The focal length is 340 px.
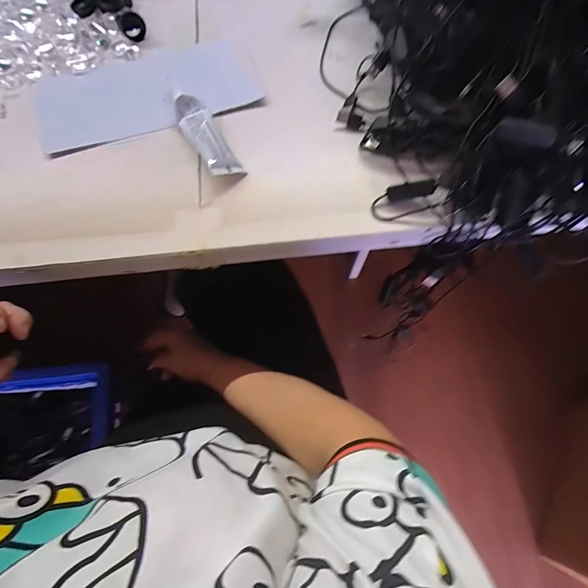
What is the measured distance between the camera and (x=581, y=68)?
0.291 m

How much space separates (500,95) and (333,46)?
0.223 metres

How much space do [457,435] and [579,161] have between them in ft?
3.013

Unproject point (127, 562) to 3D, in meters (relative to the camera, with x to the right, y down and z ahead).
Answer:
(-0.086, 0.139, 0.177)

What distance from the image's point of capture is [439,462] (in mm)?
1010

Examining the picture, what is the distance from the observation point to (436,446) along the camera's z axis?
102.4 centimetres

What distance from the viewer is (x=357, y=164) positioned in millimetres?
354

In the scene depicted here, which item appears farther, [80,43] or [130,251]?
[80,43]

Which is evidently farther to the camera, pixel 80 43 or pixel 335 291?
pixel 335 291

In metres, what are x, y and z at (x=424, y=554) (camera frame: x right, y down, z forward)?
(0.065, 0.129, 0.169)

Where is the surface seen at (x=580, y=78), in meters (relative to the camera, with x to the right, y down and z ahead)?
(0.245, -0.184, 0.293)

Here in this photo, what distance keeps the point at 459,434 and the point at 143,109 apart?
3.649ft

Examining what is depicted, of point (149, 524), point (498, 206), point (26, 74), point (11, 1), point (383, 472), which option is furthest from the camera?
point (11, 1)

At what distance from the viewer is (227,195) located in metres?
0.333

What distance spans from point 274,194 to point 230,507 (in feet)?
0.878

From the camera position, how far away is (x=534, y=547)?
85.9cm

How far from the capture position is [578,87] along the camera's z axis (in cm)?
29.3

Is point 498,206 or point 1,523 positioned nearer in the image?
point 1,523

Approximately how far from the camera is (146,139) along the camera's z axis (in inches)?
14.31

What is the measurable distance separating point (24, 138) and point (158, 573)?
1.460 ft

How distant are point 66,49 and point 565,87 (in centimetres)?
52.1

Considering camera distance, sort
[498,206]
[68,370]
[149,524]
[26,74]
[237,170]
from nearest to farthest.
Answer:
1. [149,524]
2. [498,206]
3. [237,170]
4. [26,74]
5. [68,370]

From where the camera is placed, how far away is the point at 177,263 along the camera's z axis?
1.092 feet
